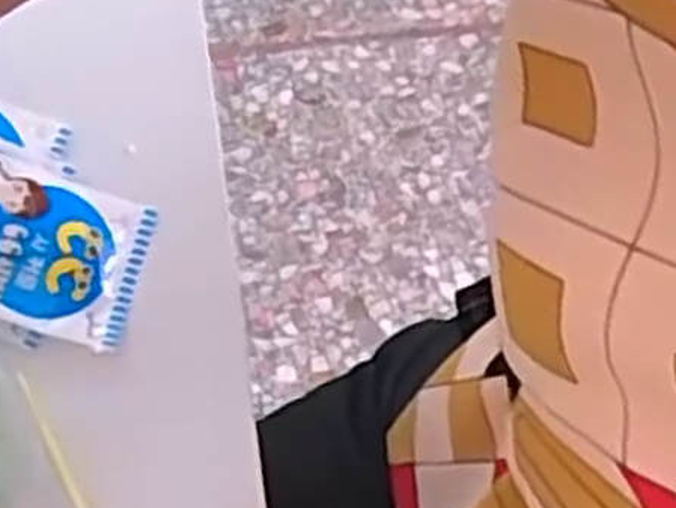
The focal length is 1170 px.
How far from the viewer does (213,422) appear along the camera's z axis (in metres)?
0.434

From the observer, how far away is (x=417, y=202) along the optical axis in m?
1.296

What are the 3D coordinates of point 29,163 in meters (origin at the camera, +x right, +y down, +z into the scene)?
(-0.123, -0.036, 0.453)

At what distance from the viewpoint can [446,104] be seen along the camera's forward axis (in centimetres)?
137.6

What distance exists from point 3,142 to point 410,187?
879mm

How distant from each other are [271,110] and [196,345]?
3.039 feet

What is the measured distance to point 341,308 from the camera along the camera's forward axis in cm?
121.1

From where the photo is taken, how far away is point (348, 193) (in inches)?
50.93

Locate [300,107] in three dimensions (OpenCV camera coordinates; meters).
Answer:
(-0.046, -0.171, 1.359)

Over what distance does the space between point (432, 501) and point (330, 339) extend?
705mm

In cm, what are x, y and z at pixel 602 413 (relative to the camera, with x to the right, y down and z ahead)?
(5.9, 3.6, 27.9)

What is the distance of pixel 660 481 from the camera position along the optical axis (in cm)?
27.0

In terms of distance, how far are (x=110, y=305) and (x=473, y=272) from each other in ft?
2.748

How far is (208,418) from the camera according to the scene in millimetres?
434

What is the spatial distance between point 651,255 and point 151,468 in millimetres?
217

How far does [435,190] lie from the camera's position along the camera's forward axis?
1306 millimetres

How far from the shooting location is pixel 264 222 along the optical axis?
4.137ft
